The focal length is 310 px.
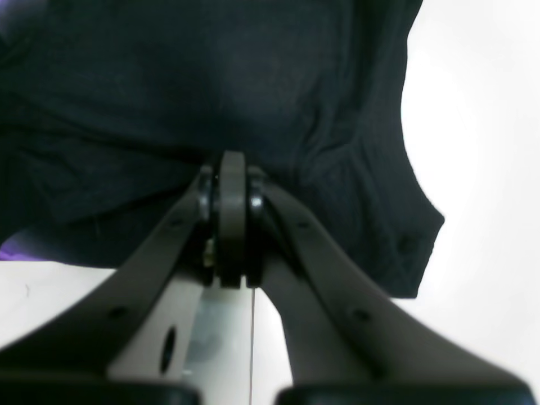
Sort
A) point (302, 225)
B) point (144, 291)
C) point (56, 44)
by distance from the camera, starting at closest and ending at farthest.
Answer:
point (144, 291), point (302, 225), point (56, 44)

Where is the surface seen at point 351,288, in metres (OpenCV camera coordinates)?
(0.017, 0.018, 0.066)

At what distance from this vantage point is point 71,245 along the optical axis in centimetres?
17.8

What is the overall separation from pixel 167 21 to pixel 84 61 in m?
0.05

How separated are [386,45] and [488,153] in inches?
3.52

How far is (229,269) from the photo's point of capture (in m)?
0.10

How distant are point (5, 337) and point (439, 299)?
0.28m

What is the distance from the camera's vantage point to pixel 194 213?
0.09 m

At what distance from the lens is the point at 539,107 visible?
0.20 metres

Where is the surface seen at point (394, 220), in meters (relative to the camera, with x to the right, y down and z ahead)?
(0.073, 0.011, 0.192)

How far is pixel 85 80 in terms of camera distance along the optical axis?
0.17 meters

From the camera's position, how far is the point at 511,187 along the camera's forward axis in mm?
202

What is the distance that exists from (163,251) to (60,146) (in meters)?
0.14

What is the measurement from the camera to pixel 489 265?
8.06 inches

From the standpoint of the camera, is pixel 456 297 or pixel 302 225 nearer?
pixel 302 225

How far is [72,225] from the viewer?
174mm

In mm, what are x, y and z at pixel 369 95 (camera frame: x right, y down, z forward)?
(57, -62, 186)

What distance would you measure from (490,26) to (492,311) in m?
0.17

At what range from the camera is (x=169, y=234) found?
0.264 feet

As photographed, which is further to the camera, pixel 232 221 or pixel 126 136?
pixel 126 136

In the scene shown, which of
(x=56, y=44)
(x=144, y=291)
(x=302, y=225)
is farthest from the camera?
(x=56, y=44)

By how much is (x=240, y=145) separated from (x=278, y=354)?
5.26 inches
